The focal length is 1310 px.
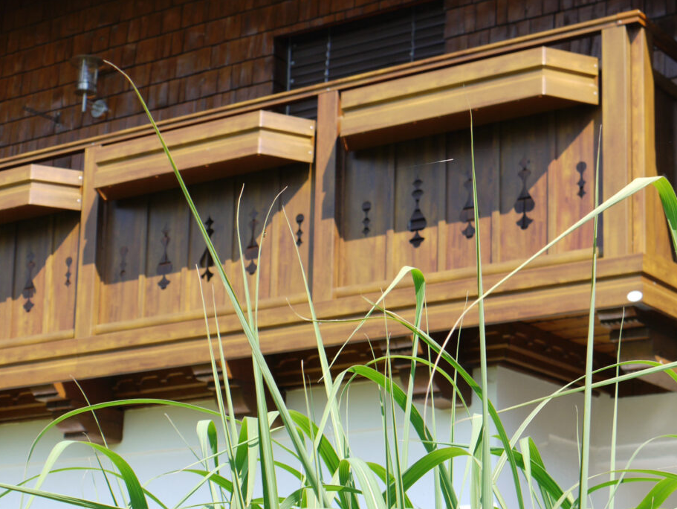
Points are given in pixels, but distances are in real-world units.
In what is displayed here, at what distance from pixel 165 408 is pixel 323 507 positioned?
7.20 metres

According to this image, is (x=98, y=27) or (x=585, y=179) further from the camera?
(x=98, y=27)

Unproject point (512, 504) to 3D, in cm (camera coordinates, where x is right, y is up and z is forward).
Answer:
(86, -124, 649)

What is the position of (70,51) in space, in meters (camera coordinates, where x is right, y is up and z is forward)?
(-2.15, 1.62, 10.51)

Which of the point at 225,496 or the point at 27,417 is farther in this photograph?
the point at 27,417

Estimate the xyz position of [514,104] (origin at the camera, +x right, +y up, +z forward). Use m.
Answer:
(0.83, 0.70, 6.13)

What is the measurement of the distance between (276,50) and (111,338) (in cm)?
292

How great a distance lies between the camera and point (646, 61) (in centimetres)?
601

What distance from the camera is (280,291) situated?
6.80 meters

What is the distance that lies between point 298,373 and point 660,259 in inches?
86.1

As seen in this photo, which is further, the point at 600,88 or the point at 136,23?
the point at 136,23

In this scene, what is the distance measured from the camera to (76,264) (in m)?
7.68

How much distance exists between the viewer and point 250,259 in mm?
7015

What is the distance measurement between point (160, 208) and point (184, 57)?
2.67 metres

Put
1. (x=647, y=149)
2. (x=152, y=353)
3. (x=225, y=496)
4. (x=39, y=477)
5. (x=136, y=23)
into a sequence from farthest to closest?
1. (x=136, y=23)
2. (x=152, y=353)
3. (x=647, y=149)
4. (x=225, y=496)
5. (x=39, y=477)

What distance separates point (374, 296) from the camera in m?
6.24

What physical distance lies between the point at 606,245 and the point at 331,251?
4.85 ft

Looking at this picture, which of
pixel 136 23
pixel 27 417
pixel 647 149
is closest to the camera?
pixel 647 149

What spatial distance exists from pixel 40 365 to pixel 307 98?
2.24 m

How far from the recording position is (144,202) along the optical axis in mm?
7542

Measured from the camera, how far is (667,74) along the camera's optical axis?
7793 millimetres

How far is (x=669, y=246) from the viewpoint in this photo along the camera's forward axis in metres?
5.88

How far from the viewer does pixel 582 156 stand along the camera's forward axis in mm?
6067
